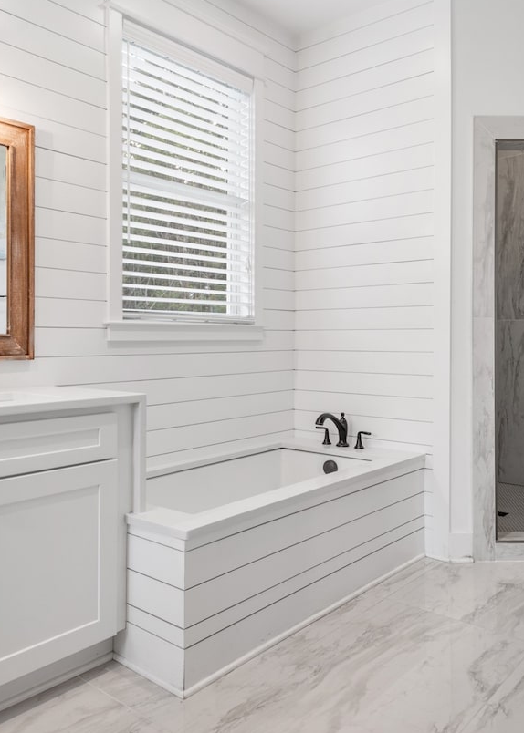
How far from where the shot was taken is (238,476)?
10.6 feet

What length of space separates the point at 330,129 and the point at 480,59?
2.69 feet

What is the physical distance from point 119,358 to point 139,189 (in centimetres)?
74

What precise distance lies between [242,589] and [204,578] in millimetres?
196

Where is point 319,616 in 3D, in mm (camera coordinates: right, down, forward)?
(214, 942, 2436)

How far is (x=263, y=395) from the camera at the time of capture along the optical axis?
346cm

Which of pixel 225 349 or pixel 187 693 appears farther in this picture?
pixel 225 349

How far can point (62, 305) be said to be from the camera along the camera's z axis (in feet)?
8.02

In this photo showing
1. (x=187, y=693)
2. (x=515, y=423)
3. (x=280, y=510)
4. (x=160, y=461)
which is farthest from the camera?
(x=515, y=423)

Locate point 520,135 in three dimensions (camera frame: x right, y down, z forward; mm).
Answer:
(1205, -1078, 2976)

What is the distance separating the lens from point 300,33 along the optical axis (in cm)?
355

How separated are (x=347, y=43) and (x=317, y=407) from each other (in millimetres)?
1974

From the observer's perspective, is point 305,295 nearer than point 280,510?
No

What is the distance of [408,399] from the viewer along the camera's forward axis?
320cm

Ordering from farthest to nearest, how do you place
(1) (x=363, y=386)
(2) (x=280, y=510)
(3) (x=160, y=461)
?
(1) (x=363, y=386), (3) (x=160, y=461), (2) (x=280, y=510)

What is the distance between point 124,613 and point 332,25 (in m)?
3.09

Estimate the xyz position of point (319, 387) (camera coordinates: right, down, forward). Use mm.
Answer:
(317, 114, 3568)

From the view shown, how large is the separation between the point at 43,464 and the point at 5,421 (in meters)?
0.18

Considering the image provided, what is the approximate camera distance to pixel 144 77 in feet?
9.03

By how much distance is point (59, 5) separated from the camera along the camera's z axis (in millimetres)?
2401

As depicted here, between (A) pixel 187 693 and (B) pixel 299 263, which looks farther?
(B) pixel 299 263

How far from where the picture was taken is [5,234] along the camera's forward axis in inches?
87.9

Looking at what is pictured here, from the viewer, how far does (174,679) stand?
192 cm
